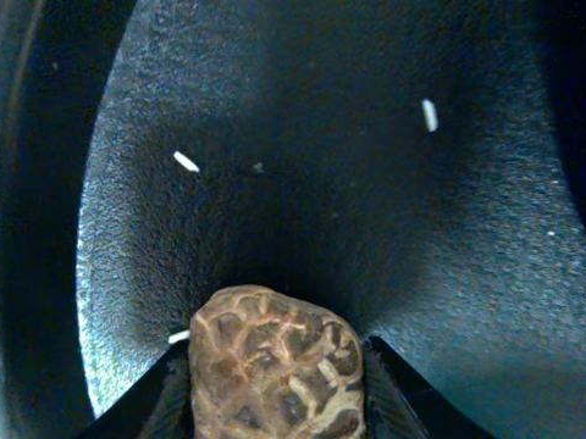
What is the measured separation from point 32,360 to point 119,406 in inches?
1.24

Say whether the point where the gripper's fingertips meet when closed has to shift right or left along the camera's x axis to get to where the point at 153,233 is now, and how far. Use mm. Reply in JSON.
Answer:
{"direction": "left", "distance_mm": 27}

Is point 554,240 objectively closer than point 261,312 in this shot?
No

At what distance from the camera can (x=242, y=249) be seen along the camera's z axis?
9.0 cm

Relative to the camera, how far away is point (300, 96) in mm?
84

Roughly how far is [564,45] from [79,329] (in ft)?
0.410

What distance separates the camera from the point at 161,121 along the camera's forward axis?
82 millimetres

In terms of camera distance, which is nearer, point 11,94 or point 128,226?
point 11,94

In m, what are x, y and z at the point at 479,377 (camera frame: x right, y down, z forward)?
(0.048, 0.041, 0.104)

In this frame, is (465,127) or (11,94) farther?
(465,127)

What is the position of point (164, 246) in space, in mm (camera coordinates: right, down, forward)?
(-29, 6, 88)

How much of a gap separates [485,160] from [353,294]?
43 mm

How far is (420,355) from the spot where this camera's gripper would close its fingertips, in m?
0.037

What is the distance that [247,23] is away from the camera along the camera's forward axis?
80mm

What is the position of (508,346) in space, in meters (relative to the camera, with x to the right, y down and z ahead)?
(0.055, 0.033, 0.103)

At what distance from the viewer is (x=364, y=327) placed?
0.097 metres

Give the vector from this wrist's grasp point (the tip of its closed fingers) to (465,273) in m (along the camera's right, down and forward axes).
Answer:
(0.046, -0.021, 0.002)

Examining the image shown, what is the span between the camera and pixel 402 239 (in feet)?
0.306

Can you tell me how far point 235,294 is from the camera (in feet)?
0.261

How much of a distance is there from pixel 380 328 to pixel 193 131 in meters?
0.064

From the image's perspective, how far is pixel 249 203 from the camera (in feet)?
0.287

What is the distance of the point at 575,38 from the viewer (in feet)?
0.286

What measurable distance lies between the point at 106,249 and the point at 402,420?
0.068 meters
